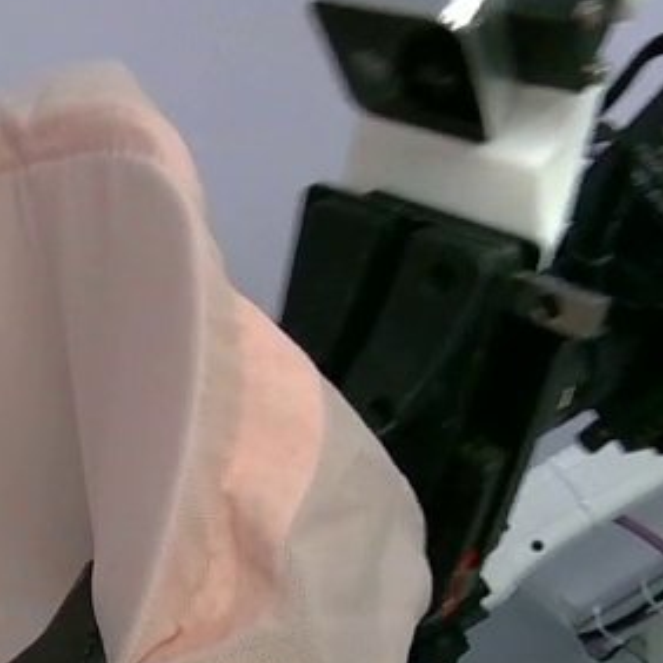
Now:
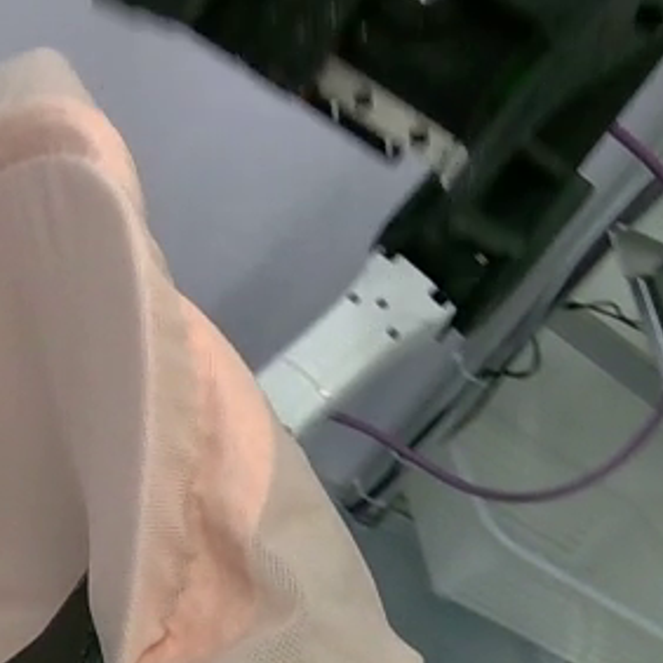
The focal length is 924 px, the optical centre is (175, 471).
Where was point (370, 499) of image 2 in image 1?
[606, 633]
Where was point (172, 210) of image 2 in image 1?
hidden
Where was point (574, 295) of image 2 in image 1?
out of view
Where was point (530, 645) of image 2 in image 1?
out of view
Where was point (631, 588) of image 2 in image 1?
out of view
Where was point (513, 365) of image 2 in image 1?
out of view
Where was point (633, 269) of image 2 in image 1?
out of view
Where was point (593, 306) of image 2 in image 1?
out of view
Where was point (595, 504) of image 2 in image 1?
out of view
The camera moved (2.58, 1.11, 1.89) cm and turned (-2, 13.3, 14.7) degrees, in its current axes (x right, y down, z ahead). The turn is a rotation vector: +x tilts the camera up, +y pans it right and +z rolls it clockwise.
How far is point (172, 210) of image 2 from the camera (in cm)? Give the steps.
Match in image 1: hidden, so can't triangulate
Depth ≈ 79.1 cm
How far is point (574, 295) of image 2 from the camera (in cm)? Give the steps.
Match in image 1: out of view, so can't triangulate
Depth ≈ 79.4 cm
